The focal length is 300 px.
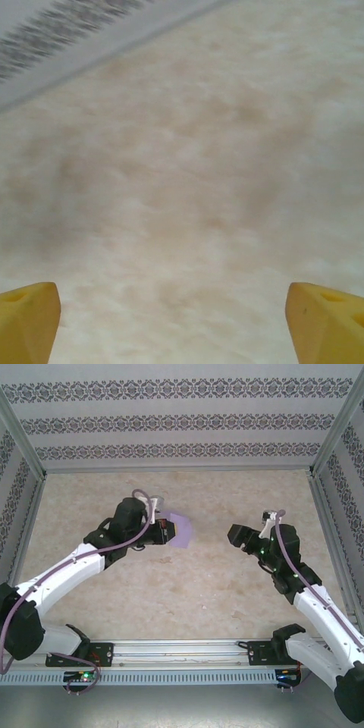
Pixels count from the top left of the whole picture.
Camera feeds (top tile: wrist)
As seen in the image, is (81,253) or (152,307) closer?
(152,307)

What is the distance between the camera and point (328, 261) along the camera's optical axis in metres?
0.241

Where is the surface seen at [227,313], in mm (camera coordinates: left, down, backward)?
(-39, 113, -256)

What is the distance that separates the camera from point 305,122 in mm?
306

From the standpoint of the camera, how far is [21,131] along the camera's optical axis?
1.880 feet

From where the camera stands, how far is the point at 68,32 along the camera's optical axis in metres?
0.536

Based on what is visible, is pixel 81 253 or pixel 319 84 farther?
pixel 81 253

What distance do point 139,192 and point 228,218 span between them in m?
0.120

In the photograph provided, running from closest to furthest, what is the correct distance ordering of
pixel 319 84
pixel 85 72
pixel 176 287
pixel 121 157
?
pixel 176 287 → pixel 319 84 → pixel 121 157 → pixel 85 72

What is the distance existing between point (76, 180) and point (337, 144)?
333 millimetres

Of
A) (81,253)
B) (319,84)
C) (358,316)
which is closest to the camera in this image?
(358,316)

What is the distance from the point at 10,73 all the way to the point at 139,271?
53.9 cm

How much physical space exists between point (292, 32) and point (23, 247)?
457 mm

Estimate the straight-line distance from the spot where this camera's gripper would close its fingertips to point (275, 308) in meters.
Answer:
0.181

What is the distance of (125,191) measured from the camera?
37.4 cm

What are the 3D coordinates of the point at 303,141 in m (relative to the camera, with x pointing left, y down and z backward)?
(-0.119, -0.040, -0.297)

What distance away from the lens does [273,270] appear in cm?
25.6

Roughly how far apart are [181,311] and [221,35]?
367 millimetres

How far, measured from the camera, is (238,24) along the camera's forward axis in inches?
16.51

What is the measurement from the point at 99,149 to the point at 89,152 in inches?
0.82

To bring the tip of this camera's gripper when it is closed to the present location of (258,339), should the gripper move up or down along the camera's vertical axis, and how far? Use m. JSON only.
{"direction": "down", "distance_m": 0.090}

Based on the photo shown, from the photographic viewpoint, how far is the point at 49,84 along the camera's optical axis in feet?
1.991

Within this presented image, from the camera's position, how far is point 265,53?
1.220ft

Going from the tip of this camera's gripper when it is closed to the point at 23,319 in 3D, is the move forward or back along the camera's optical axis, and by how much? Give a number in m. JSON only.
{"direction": "back", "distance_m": 0.022}

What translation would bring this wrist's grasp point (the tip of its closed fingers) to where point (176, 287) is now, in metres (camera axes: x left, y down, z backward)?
(0.003, 0.066, -0.194)

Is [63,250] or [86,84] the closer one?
[63,250]

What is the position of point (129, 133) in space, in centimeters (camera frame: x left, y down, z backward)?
(7.5, -6.9, -42.2)
